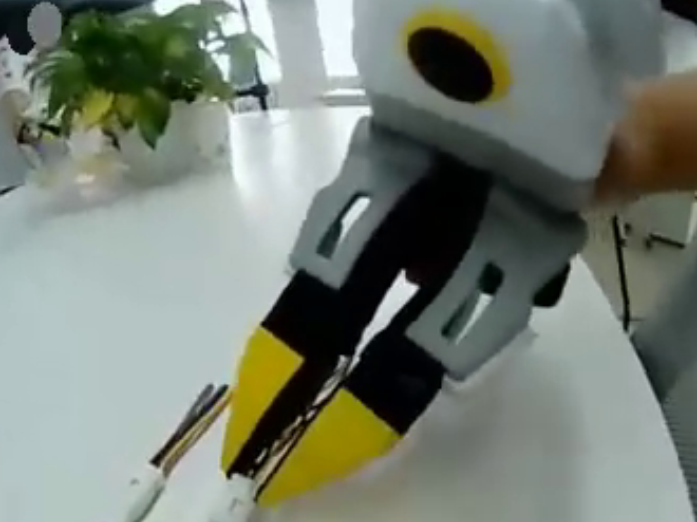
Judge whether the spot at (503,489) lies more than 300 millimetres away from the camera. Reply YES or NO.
NO.

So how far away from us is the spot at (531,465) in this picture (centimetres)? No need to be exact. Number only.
16

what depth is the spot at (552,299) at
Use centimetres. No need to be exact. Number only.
14

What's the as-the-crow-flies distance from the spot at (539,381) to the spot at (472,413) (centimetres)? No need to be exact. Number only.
5

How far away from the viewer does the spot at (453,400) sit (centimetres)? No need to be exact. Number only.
20

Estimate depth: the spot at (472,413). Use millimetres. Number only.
192

